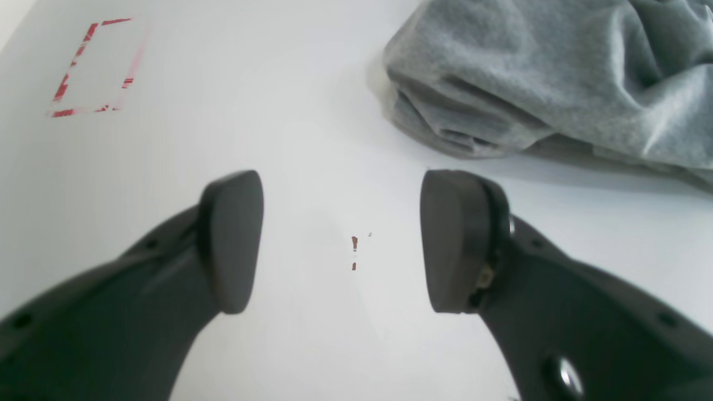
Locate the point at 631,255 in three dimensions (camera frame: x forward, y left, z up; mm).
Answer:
(201, -165, -33)

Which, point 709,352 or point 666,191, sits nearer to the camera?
point 709,352

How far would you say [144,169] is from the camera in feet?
0.891

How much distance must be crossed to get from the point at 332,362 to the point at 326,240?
0.078 meters

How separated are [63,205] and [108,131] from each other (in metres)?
0.078

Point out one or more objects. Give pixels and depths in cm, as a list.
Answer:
- T-shirt (565,67): 21.2 cm

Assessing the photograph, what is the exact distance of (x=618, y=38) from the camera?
0.670 ft

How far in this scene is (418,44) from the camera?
0.234 m

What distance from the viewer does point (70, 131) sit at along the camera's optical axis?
1.009ft

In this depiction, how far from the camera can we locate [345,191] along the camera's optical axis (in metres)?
0.245

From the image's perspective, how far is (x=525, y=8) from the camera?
227mm

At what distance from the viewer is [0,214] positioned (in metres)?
0.266

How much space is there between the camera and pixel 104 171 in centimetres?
27.6

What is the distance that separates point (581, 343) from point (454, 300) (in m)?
0.030

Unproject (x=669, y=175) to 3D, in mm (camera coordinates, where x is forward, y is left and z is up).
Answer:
(224, -209, 17)

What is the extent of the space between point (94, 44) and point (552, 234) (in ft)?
1.644

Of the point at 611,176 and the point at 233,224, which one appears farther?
the point at 611,176

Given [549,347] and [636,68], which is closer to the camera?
[549,347]
